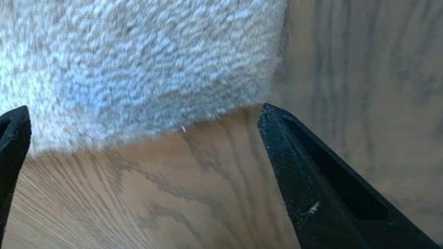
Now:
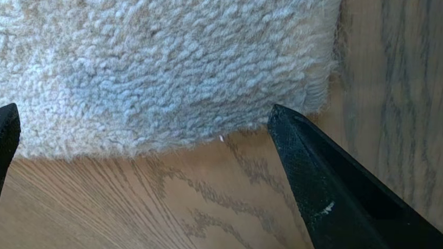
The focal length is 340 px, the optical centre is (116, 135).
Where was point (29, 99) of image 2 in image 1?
out of view
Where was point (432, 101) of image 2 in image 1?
[349, 93]
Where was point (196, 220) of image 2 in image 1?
[150, 212]
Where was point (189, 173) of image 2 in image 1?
[147, 166]
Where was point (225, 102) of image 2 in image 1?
[190, 94]
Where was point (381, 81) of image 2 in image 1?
[313, 76]
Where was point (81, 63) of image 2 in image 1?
[55, 57]
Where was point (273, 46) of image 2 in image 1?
[234, 43]
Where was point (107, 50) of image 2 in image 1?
[82, 45]
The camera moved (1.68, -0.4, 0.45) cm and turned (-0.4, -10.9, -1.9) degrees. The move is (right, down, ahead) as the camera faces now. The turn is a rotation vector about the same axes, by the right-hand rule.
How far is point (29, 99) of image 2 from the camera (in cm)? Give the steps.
In image 1: out of view, so can't triangulate
Estimated depth ~ 17.2 cm
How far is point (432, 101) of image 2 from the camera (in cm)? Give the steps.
In image 1: (349, 93)
Lens distortion: too large to triangulate
Estimated depth ~ 14.3 cm
